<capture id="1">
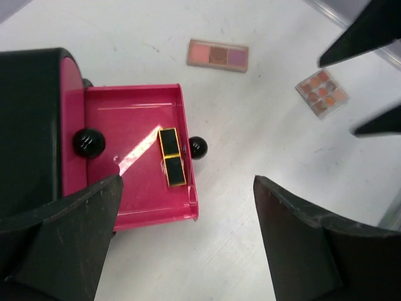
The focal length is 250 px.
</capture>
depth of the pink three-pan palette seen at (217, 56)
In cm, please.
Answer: 42.4 cm.
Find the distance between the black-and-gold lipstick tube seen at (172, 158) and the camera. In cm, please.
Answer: 30.3 cm.
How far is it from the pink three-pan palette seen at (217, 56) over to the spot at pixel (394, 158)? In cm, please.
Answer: 34.5 cm.
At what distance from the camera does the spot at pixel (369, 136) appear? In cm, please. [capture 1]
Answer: 41.3 cm.
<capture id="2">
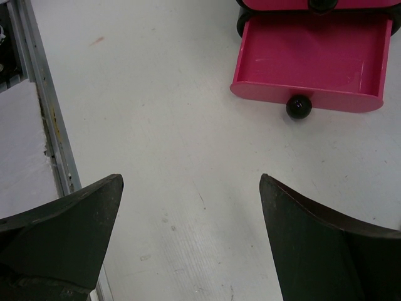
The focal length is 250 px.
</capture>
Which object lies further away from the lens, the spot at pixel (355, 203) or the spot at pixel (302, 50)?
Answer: The spot at pixel (302, 50).
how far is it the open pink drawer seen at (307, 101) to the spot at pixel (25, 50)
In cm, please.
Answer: 52.6 cm.
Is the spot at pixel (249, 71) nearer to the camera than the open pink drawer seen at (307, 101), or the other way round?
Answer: The open pink drawer seen at (307, 101).
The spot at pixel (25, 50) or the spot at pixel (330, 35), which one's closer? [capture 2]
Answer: The spot at pixel (330, 35).
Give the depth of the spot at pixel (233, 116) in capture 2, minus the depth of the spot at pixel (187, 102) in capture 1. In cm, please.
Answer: -6.6 cm.
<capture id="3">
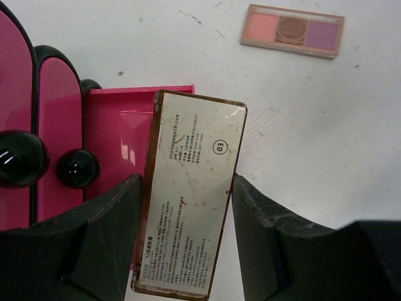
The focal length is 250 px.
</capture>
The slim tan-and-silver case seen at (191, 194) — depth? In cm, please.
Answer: 14.2 cm.
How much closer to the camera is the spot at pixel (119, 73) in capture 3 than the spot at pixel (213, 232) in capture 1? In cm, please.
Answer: 7.3 cm.
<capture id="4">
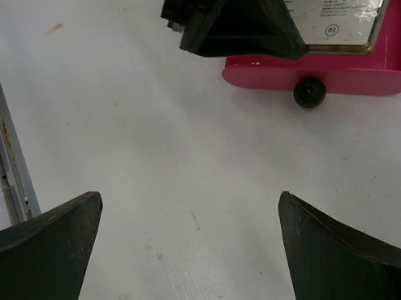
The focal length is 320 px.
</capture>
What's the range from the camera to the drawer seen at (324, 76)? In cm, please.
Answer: 30.1 cm.
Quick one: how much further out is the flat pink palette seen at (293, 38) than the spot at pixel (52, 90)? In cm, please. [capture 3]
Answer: 9.0 cm.
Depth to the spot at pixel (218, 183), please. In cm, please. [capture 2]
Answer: 32.0 cm.
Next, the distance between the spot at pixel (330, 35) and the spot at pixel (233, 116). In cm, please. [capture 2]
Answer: 17.1 cm.
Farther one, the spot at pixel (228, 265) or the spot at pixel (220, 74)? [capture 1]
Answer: The spot at pixel (220, 74).
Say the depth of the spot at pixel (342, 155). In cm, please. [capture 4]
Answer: 30.7 cm.
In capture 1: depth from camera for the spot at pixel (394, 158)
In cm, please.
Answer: 40.8 cm.
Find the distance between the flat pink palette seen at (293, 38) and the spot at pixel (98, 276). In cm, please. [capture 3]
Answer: 29.0 cm.
